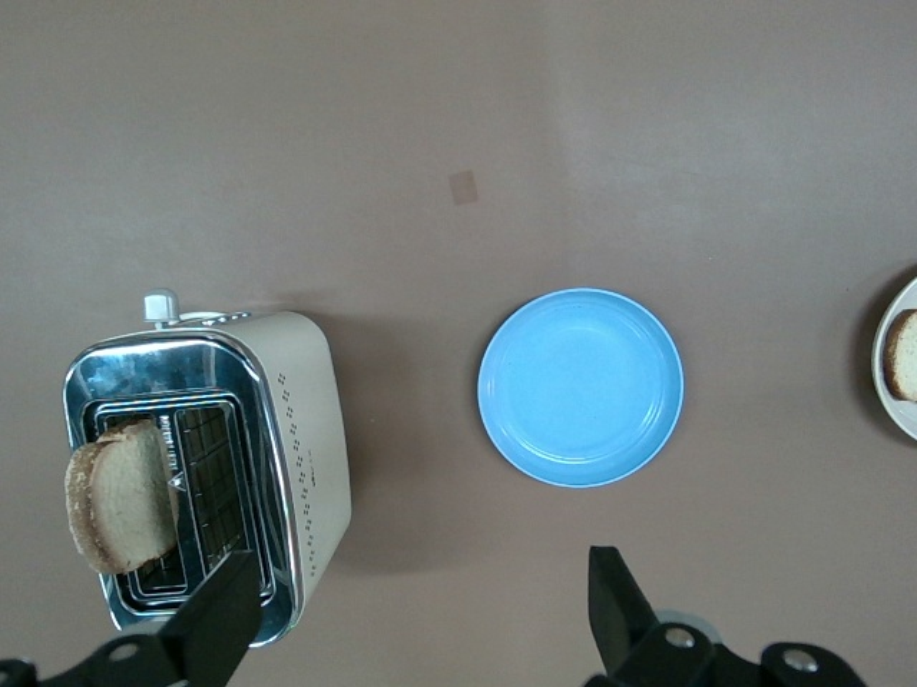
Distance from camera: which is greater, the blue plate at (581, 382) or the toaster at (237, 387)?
the blue plate
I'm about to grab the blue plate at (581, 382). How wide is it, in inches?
about 7.7 in
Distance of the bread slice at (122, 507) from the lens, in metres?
about 0.376 m
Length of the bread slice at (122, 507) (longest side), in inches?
about 3.9 in
